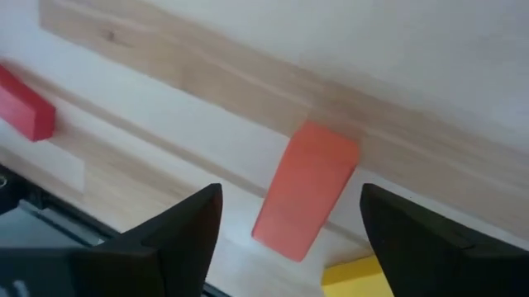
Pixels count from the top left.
Which direction, left or right, aligns the end effector with the yellow block near (x=355, y=279)? Answer in JSON.
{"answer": "right"}
Do you know how far the fingertips are from the red block near (x=26, y=111)? (Unit: inches) Answer in JSON.
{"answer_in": 7.5}
What is the distance that the fingertips are from the orange block near (x=318, y=163)? (Unit: inches) Answer in JSON.
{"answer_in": 0.7}
